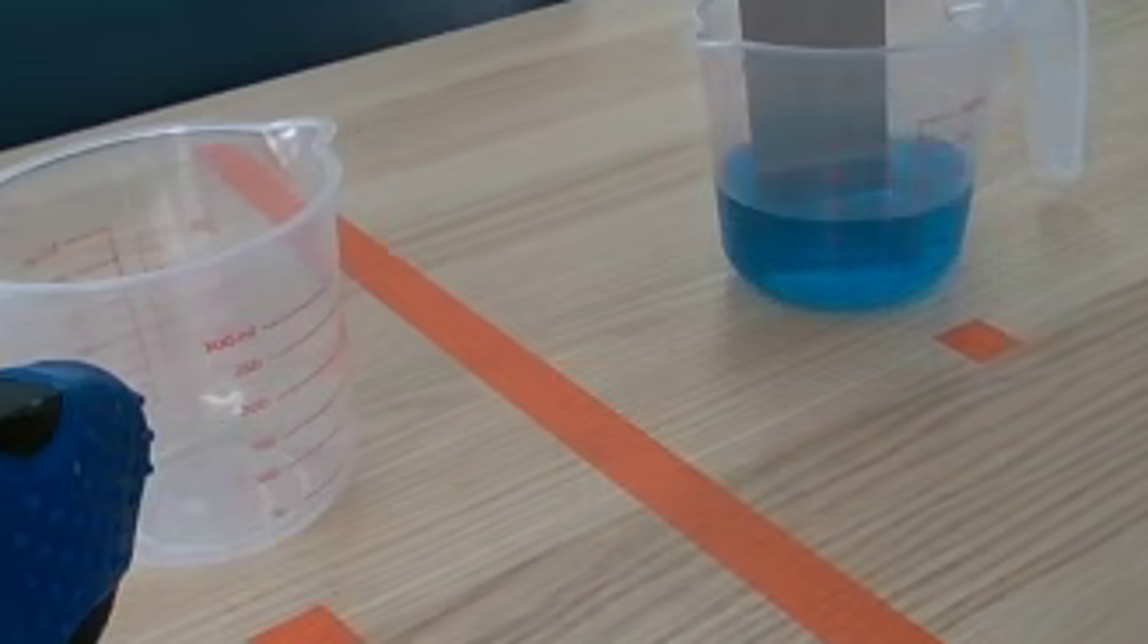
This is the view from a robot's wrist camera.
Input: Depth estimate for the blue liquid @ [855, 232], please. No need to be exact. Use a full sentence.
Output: The estimated depth of the blue liquid @ [855, 232] from the camera is 409 mm.
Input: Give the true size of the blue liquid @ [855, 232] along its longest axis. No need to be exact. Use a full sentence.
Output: End to end, the blue liquid @ [855, 232] spans about 75 mm.
